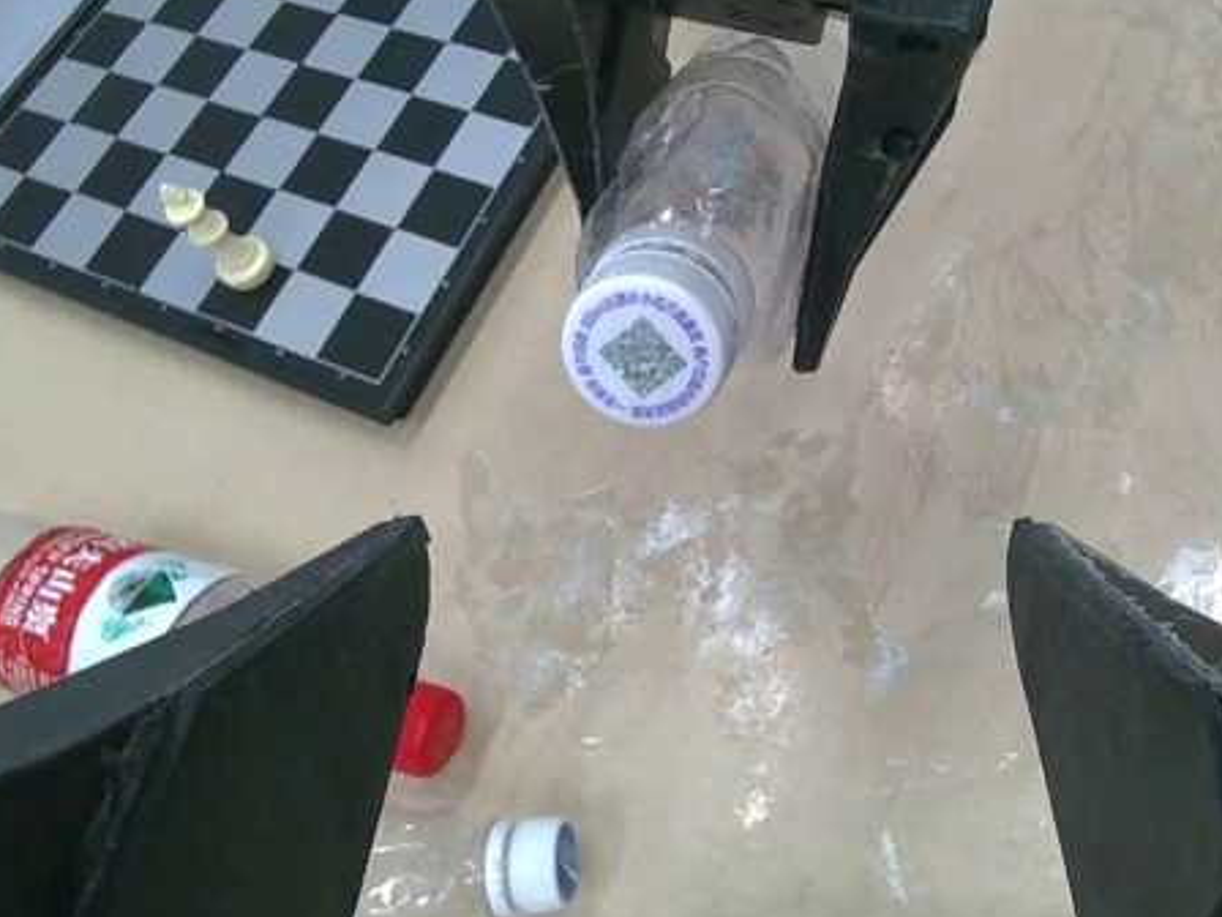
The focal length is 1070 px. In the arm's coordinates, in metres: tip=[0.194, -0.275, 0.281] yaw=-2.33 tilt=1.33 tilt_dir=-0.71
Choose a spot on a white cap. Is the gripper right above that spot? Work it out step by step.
White cap: pixel (533, 852)
Where the gripper would land: (869, 780)
Error right in the picture ~ -0.107 m
Error up in the picture ~ -0.025 m
Picture right, in the arm's axes = (cos(yaw), sin(yaw)) = (cos(-2.33), sin(-2.33)) = (-0.688, -0.725)
Picture up, in the arm's axes = (-sin(yaw), cos(yaw)) = (0.725, -0.688)
Move = error right * picture right + error up * picture up = -0.107 * (-0.688, -0.725) + (-0.025) * (0.725, -0.688) = (0.055, 0.095) m
New position = tip + move = (0.194, -0.275) + (0.055, 0.095) = (0.249, -0.180) m
Length of the move = sqrt(0.055**2 + 0.095**2) = 0.110 m
Lined up (within 0.02 m)? 0.110 >= 0.02, so no
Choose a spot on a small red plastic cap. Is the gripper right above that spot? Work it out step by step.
Small red plastic cap: pixel (432, 738)
Where the gripper would land: (869, 780)
Error right in the picture ~ -0.150 m
Error up in the picture ~ 0.012 m
Picture right, in the arm's axes = (cos(yaw), sin(yaw)) = (cos(-2.33), sin(-2.33)) = (-0.688, -0.725)
Picture up, in the arm's axes = (-sin(yaw), cos(yaw)) = (0.725, -0.688)
Move = error right * picture right + error up * picture up = -0.150 * (-0.688, -0.725) + 0.012 * (0.725, -0.688) = (0.112, 0.100) m
New position = tip + move = (0.194, -0.275) + (0.112, 0.100) = (0.306, -0.175) m
Length of the move = sqrt(0.112**2 + 0.100**2) = 0.150 m
Lined up (within 0.02 m)? 0.150 >= 0.02, so no
